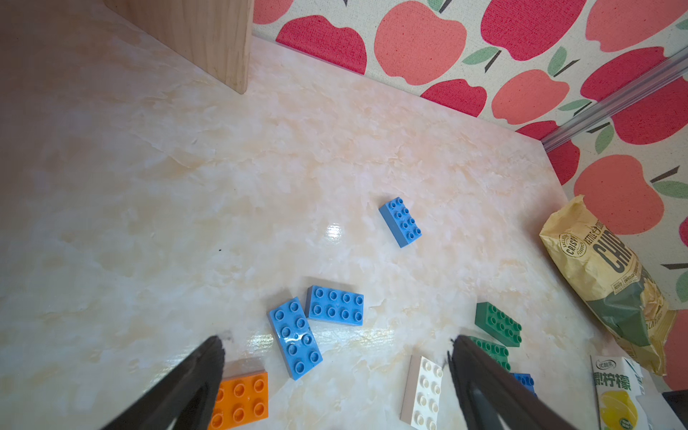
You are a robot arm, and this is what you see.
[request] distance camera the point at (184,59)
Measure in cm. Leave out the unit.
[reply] 33.8
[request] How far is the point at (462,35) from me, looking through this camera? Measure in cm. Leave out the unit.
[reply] 46.9
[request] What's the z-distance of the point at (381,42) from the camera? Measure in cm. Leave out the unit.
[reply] 47.0
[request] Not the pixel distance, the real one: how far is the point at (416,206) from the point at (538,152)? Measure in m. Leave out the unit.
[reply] 0.509
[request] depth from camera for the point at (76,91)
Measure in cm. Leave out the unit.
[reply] 26.6
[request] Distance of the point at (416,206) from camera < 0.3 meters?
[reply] No
